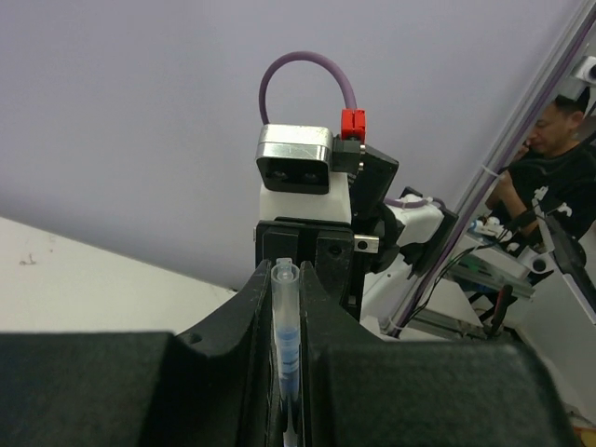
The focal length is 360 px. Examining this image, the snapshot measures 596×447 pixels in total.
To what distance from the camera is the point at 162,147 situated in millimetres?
695

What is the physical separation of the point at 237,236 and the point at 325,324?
27.71 inches

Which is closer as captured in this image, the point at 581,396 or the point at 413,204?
the point at 413,204

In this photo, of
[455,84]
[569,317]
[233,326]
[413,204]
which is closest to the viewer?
[233,326]

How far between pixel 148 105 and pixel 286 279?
0.640 metres

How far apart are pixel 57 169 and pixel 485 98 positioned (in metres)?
0.824

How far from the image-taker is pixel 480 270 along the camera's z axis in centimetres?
132.6

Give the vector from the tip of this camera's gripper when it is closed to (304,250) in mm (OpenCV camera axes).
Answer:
(9, -10, 75)

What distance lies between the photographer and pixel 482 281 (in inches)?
50.78

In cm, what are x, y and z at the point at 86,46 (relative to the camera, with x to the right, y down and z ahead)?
(-37.8, -31.3, 62.3)

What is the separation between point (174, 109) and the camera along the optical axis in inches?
26.17

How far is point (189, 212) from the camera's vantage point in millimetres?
752

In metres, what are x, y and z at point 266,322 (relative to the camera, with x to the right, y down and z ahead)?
(-0.012, 0.030, 0.114)

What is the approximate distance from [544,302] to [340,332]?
3030 mm

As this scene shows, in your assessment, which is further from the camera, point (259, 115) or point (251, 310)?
point (259, 115)

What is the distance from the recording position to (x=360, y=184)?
0.949 feet

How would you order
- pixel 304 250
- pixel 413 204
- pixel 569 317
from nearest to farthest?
1. pixel 304 250
2. pixel 413 204
3. pixel 569 317

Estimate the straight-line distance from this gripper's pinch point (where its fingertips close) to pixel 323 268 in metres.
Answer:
0.067

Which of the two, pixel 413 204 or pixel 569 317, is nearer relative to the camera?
pixel 413 204

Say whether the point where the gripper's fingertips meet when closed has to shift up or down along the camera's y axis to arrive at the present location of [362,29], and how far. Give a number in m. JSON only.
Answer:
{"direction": "up", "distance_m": 0.348}

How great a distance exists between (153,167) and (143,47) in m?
0.215

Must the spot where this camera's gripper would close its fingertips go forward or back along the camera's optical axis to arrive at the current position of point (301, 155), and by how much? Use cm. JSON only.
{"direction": "forward", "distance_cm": 4.9}

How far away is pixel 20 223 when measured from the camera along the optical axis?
0.718 m

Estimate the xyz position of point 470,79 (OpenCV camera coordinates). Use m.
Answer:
(0.287, -0.252, 0.619)

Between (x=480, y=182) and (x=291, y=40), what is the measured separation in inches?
16.76

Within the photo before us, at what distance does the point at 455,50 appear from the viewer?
600 mm

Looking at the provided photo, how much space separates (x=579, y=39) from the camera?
544 mm
